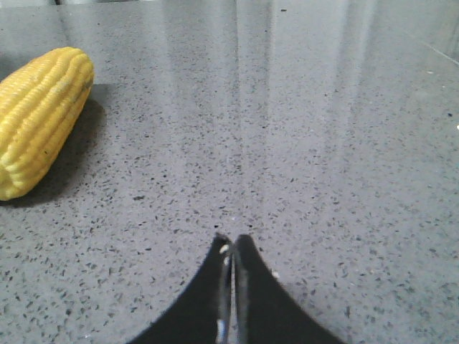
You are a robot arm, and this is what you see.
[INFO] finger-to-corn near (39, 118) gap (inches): 6
